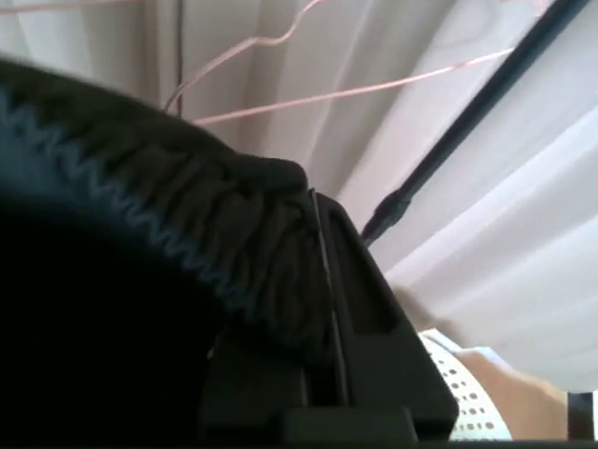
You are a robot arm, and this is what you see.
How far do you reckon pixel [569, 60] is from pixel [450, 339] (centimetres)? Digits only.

102.9

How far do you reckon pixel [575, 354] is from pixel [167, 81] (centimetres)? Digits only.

128.3

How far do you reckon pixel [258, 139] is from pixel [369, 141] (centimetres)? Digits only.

24.9

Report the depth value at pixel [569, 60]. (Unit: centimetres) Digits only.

57.1

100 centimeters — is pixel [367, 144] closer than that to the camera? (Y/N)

Y

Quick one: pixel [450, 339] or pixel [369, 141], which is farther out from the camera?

pixel [450, 339]

